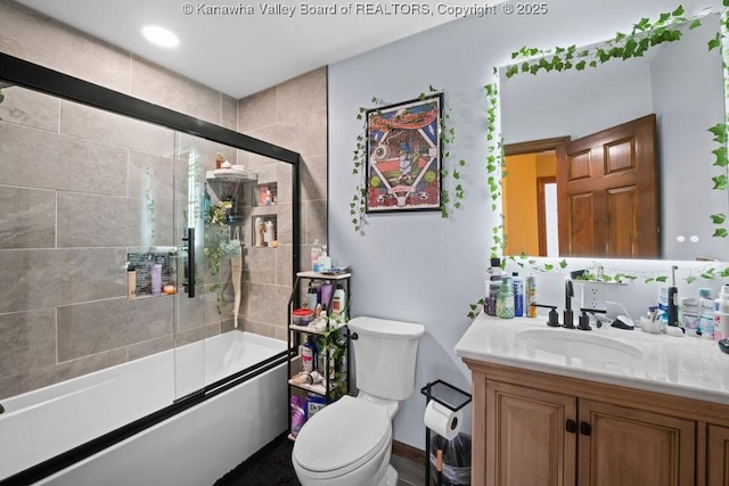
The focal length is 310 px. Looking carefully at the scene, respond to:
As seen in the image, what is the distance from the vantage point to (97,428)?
1.61m

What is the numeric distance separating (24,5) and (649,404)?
125 inches

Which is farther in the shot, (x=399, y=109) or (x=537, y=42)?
(x=399, y=109)

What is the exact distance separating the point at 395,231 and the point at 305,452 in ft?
3.98

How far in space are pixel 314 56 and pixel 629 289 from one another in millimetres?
2230

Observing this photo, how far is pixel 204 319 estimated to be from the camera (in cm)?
212

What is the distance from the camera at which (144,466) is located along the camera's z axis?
1369 millimetres

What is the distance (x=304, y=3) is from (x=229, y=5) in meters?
0.41

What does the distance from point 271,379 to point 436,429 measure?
1.13m

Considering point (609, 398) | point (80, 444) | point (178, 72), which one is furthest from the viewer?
point (178, 72)

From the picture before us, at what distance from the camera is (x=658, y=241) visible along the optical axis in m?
1.30

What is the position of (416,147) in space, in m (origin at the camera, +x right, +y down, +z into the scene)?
(0.31, -0.57, 1.85)

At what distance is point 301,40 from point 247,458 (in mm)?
2558

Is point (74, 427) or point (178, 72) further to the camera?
point (178, 72)

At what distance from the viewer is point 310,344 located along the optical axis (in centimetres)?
202

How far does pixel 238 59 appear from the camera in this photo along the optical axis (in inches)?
84.3

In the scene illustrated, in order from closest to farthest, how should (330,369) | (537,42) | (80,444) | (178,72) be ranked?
(80,444)
(537,42)
(330,369)
(178,72)

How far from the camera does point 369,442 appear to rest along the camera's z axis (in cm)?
133

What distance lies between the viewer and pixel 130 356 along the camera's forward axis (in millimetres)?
2014

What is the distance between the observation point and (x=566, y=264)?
149cm

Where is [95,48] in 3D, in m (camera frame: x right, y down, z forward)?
(-1.61, -1.17, 1.86)

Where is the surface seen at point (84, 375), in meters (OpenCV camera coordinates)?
(-1.64, 0.77, 1.82)

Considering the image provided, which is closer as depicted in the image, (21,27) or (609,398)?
(609,398)
